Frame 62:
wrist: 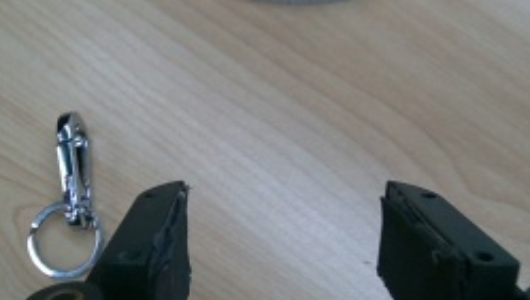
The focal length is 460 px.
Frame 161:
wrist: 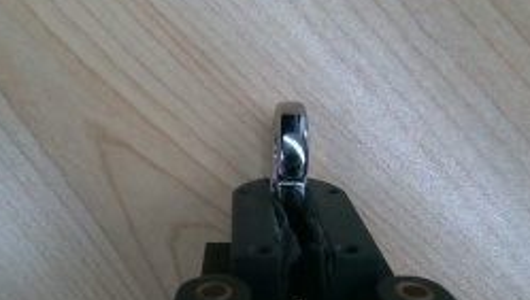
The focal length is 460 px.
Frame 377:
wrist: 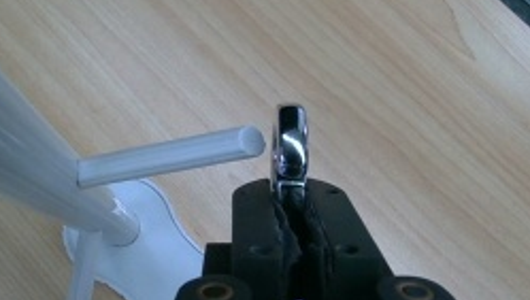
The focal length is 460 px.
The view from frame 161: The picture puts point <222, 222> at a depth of 11.1 centimeters.
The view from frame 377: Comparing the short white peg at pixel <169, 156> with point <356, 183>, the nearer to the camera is the short white peg at pixel <169, 156>.
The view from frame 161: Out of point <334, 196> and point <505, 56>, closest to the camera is point <334, 196>.
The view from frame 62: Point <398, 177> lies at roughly 20.1 centimeters from the camera.
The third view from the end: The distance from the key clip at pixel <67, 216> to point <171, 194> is 9.4 centimeters.
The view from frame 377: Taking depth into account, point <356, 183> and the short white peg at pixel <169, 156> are 18.5 centimeters apart.
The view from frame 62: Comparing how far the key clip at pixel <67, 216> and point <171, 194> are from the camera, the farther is the key clip at pixel <67, 216>.
